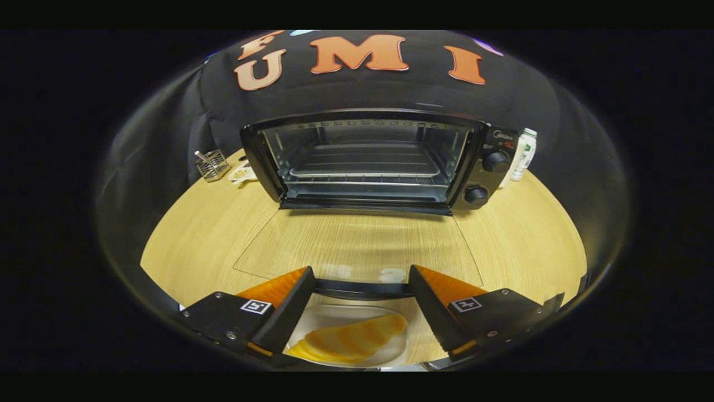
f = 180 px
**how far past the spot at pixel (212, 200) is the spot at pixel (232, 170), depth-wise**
12.9cm farther.

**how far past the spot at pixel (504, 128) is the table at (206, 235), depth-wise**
14.9cm farther.

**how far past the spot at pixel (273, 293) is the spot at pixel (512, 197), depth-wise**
20.1cm farther.

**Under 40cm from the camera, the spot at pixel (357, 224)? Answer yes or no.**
yes

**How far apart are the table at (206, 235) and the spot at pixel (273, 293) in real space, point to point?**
approx 33.2cm

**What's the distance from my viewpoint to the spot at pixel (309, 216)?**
The spot at pixel (309, 216) sits about 30.3cm away.

